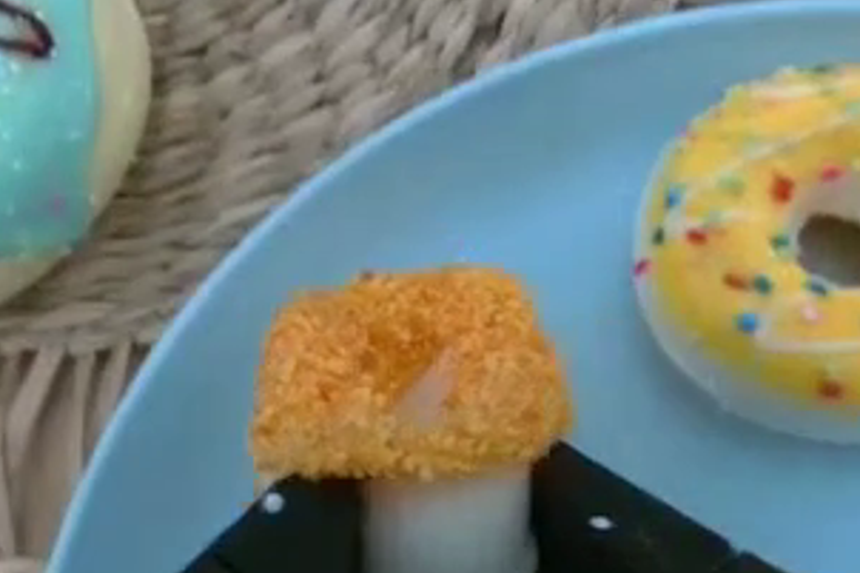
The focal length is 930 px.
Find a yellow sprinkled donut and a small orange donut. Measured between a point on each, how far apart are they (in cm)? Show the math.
Yellow sprinkled donut: pixel (850, 246), depth ≈ 11.0 cm
Small orange donut: pixel (411, 374), depth ≈ 10.0 cm
Offset across the image ≈ 5.5 cm
Depth offset = 11.0 - 10.0 = 1.0 cm
Total distance = √(offset across the image² + depth offset²) = √(5.5² + 1.0²) = 5.6 cm
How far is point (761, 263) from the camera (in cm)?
10.7
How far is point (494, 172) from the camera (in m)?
0.13
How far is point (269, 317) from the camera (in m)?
0.12
